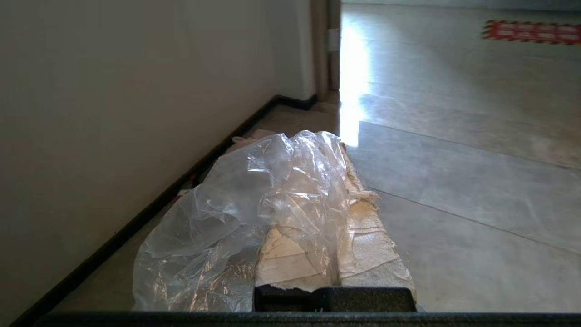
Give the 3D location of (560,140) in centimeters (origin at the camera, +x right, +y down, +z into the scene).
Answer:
(100.5, -9.1, 108.3)

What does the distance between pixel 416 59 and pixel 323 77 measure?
699mm

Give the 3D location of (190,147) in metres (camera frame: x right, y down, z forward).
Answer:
(-0.369, -0.064, 1.079)

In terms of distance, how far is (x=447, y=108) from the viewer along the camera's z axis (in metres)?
1.313

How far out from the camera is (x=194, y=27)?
0.942 meters

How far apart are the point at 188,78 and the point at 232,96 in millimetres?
230

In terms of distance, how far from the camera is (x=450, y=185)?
0.973 metres

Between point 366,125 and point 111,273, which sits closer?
point 111,273

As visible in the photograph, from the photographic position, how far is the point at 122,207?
0.909 meters

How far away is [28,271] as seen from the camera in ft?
2.410

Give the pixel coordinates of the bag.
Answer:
[235,218]

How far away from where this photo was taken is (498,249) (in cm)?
78.7

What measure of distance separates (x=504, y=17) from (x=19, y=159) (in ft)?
9.264

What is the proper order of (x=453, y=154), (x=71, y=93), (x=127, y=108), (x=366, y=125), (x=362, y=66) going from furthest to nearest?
(x=362, y=66) → (x=366, y=125) → (x=453, y=154) → (x=127, y=108) → (x=71, y=93)

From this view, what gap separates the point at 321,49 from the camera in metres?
1.310

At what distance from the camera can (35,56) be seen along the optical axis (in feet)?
2.060

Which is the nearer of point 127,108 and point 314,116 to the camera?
point 127,108

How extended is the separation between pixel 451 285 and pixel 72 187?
1.005m
